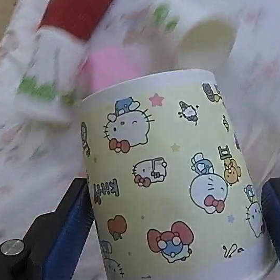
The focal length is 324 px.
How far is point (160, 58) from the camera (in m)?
0.361
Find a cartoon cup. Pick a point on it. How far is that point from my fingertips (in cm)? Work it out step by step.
Where the fingertips would meet: pixel (180, 190), depth: about 12.9 cm
Cartoon cup: pixel (175, 198), depth: about 8.4 cm
Ahead = object depth - fingertip depth = 8.4 - 12.9 = -4.5 cm
Right of the fingertips: about -0.2 cm
Down from the fingertips: about -1.0 cm
Straight-line distance = sqrt(ahead^2 + right^2 + down^2) = sqrt((-4.5)^2 + (-0.2)^2 + (-1.0)^2) = 4.6 cm
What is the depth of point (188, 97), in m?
0.097
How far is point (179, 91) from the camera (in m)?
0.096
